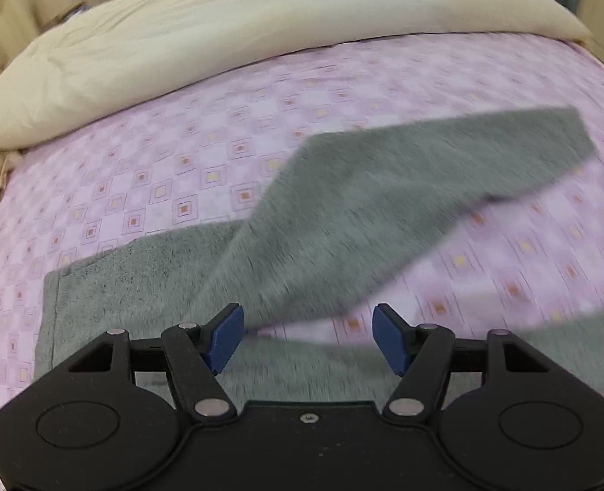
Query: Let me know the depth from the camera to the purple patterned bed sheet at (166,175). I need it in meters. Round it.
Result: 0.47
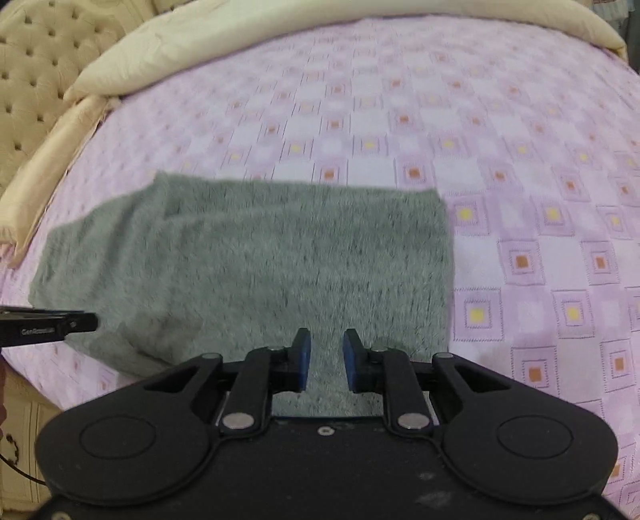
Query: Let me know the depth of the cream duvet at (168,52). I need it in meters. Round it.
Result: 0.61
